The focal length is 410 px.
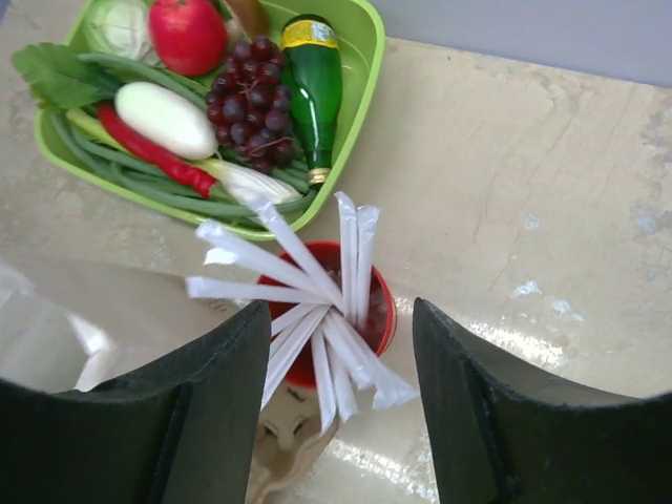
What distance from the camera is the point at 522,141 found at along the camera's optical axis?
1.474 ft

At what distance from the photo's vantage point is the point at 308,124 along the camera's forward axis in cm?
43.6

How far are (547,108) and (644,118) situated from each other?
0.10 m

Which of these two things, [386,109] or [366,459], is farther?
[386,109]

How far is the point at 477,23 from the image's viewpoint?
437mm

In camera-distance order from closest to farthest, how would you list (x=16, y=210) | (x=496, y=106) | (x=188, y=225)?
(x=496, y=106), (x=188, y=225), (x=16, y=210)

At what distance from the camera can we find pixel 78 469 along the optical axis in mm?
47

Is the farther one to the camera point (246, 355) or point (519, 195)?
point (519, 195)

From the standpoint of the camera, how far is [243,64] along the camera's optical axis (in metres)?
0.40

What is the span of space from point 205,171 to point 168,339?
0.20m

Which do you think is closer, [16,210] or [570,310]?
[570,310]

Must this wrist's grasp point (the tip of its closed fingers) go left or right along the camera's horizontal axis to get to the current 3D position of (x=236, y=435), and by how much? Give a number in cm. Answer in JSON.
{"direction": "left", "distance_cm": 2.5}

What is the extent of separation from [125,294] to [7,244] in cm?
37.2

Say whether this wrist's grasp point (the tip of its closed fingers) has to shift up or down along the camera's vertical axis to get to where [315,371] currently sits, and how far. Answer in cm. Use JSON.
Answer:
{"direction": "down", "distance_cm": 6.4}

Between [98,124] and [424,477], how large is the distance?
0.52 metres

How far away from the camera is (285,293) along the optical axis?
1.055ft

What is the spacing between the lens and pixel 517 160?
44.7cm

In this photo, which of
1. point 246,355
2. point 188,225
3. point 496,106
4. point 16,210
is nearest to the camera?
point 246,355

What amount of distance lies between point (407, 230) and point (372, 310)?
13.6 centimetres

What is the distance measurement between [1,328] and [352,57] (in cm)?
54.3

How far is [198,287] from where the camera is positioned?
0.26 metres

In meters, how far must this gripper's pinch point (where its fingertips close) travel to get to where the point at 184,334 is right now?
0.19

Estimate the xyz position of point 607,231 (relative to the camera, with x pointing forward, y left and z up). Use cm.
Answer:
(42.1, -27.1, 2.8)

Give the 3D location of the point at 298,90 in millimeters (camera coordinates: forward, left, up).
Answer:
(434, 48, 177)

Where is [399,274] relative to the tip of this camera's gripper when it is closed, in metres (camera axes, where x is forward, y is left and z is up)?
(0.297, -0.061, 0.001)

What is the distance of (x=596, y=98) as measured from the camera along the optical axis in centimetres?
44.5

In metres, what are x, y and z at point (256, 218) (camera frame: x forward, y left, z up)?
(0.403, 0.085, 0.038)
